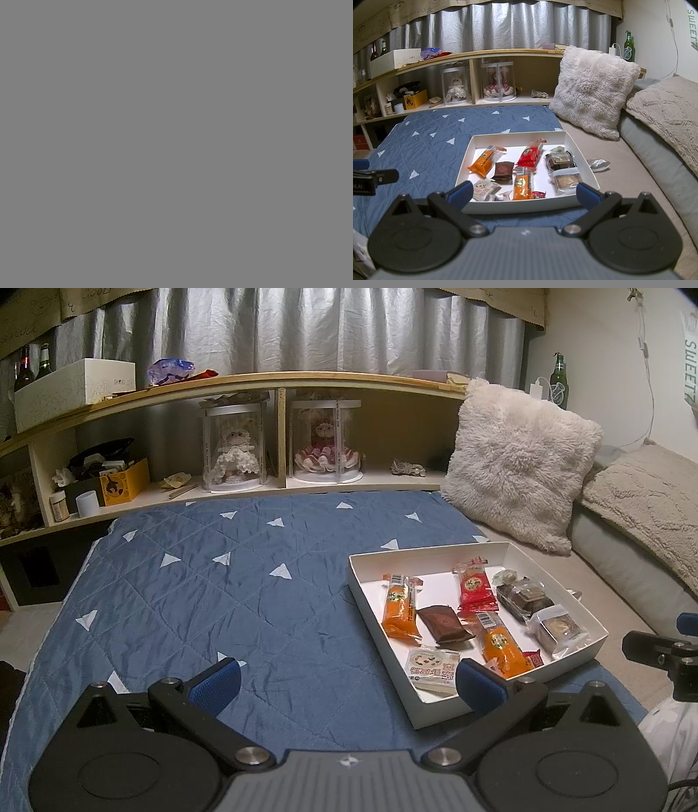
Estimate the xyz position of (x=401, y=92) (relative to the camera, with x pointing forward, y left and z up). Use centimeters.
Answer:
(81.8, 86.1, 38.6)

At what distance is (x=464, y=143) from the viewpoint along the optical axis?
55.2cm

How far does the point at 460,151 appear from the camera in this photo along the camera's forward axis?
1.706ft

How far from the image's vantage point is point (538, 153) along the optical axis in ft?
1.539

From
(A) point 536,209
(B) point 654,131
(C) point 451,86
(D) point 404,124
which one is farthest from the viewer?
(C) point 451,86

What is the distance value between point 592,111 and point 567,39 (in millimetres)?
689

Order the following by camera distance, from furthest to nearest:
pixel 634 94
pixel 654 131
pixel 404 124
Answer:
pixel 404 124 > pixel 634 94 > pixel 654 131

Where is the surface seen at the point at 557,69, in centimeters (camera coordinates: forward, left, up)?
(97.8, -22.1, 53.1)

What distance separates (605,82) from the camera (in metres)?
0.550

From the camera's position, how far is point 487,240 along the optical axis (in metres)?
0.051

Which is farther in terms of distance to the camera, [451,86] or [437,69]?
[437,69]

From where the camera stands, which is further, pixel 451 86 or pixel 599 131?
pixel 451 86

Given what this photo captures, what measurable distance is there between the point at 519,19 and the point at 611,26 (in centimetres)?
78.3

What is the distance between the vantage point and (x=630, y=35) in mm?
723

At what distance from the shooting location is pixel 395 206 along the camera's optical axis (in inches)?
2.44

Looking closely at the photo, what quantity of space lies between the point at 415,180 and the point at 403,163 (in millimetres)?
114

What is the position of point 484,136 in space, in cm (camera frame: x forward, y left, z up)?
(52.3, 13.4, 3.5)

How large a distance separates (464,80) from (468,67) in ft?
0.277

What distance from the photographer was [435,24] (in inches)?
29.69

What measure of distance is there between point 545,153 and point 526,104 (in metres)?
0.410

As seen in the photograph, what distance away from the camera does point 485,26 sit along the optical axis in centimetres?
83.2

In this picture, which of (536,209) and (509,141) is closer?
(536,209)

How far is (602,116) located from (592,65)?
0.217 m
